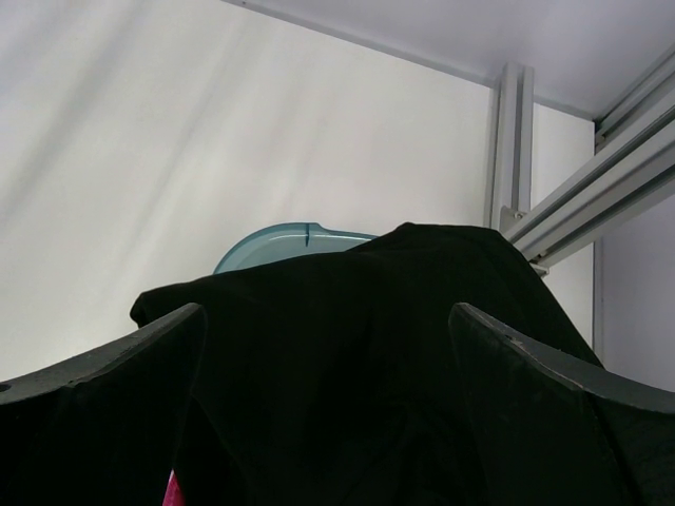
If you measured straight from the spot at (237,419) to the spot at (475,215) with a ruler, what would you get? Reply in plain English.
distance from the spot at (237,419) to the spot at (475,215) is roughly 38.7 centimetres
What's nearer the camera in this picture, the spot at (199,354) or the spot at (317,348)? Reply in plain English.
Between the spot at (199,354) and the spot at (317,348), the one closer to the camera is the spot at (199,354).
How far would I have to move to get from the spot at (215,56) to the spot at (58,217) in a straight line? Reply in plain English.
The direct distance between the spot at (215,56) and the spot at (58,217) works out to 27.9 centimetres.
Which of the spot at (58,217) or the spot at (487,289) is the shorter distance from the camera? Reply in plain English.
Of the spot at (58,217) and the spot at (487,289), the one in front from the camera's view is the spot at (487,289).
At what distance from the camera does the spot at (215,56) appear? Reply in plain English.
The camera is separated from the spot at (215,56) by 53.4 centimetres.
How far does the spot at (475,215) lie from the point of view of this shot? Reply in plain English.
From the lens, the spot at (475,215) is about 49.8 centimetres away.
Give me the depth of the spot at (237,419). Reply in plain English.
From where the picture was taken, the spot at (237,419) is about 20.4 centimetres away.
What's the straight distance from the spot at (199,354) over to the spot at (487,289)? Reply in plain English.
The segment joining the spot at (199,354) and the spot at (487,289) has a length of 17.3 centimetres.
